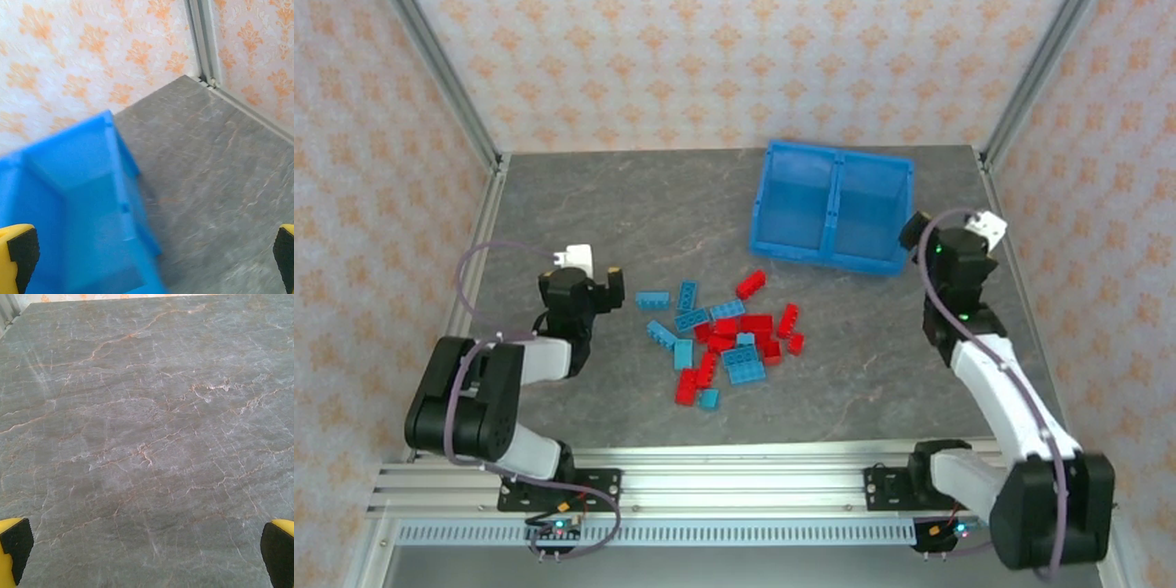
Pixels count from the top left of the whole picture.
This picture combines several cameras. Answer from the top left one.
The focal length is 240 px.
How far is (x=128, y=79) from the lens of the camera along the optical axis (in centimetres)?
51.1

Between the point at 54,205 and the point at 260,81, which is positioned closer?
the point at 54,205

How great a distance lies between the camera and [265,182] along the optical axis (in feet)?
1.04

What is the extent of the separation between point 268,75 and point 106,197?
341mm

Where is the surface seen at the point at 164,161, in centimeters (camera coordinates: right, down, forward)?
(3.0, 2.4, 40.2)

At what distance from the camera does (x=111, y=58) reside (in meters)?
0.47

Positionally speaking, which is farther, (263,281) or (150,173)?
(150,173)

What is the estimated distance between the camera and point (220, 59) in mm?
515

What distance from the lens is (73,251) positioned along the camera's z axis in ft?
1.11

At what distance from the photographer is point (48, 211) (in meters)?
0.36

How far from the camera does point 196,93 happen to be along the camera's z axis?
494 millimetres

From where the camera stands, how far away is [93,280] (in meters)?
0.30

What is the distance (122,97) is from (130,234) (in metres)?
0.37

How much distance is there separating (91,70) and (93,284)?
1.203 ft

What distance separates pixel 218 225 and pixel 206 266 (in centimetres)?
5.3

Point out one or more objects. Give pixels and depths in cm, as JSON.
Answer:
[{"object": "bin", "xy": [73, 203], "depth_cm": 39.8}]

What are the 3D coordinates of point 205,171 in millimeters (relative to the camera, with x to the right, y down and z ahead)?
(88, 37, 362)

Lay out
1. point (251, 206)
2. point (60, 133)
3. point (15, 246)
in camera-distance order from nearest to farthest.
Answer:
point (15, 246) → point (251, 206) → point (60, 133)
